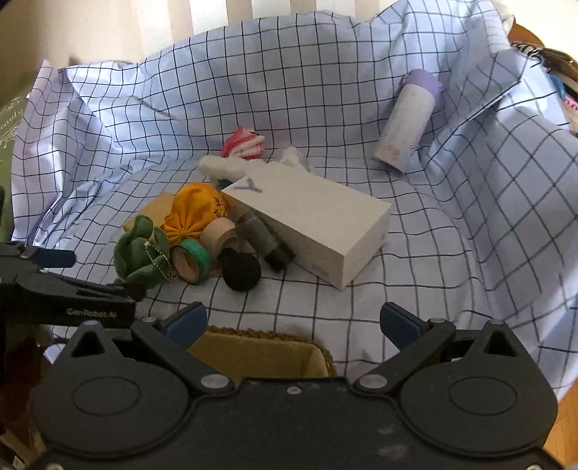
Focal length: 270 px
The pale blue sheet at x=325, y=90 is how far from the camera, in cm? Format: JSON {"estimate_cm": 43.8}
How far off is pixel x=509, y=133 from the pale blue sheet at x=325, y=90, in cm? Format: JSON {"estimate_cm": 32.8}
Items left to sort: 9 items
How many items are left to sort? 9 items
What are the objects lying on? Cloth
Find the difference in distance from the camera, pixel x=122, y=204 versus pixel x=509, y=133. (in cm) Format: JSON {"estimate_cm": 19.3}
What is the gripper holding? The gripper isn't holding anything.
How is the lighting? The scene is brightly and evenly lit.
